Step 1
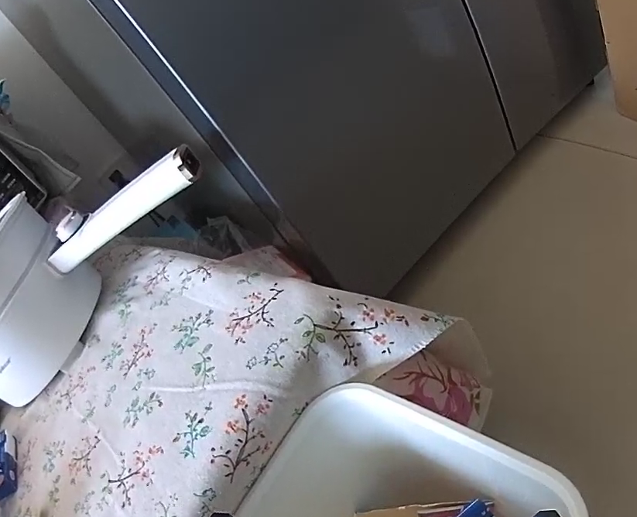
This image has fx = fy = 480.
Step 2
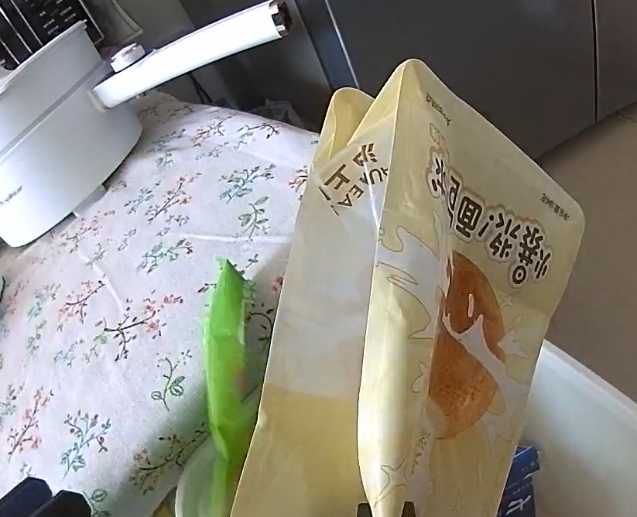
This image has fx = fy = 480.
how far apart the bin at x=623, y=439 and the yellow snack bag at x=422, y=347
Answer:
distance from the bin at x=623, y=439 to the yellow snack bag at x=422, y=347 is roughly 18.0 centimeters
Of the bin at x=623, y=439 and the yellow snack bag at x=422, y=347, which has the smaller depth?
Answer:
Of the bin at x=623, y=439 and the yellow snack bag at x=422, y=347, the lower depth value goes to the yellow snack bag.
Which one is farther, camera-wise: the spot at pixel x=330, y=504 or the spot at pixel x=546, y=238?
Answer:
Between the spot at pixel x=546, y=238 and the spot at pixel x=330, y=504, the one that lies farther from the camera is the spot at pixel x=546, y=238.
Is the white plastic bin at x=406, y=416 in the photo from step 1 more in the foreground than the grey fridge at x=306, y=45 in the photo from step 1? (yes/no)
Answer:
Yes.
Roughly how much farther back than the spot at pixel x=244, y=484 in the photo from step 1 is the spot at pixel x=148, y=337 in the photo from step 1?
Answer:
The extra depth of the spot at pixel x=148, y=337 in the photo from step 1 over the spot at pixel x=244, y=484 in the photo from step 1 is 14.9 centimeters.
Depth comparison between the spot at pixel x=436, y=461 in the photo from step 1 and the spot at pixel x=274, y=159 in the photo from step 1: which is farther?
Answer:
Comparing the spot at pixel x=436, y=461 in the photo from step 1 with the spot at pixel x=274, y=159 in the photo from step 1, the object at greater depth is the spot at pixel x=274, y=159 in the photo from step 1.
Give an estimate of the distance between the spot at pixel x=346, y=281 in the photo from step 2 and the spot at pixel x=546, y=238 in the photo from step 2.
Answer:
The distance from the spot at pixel x=346, y=281 in the photo from step 2 to the spot at pixel x=546, y=238 in the photo from step 2 is 6.4 centimeters.
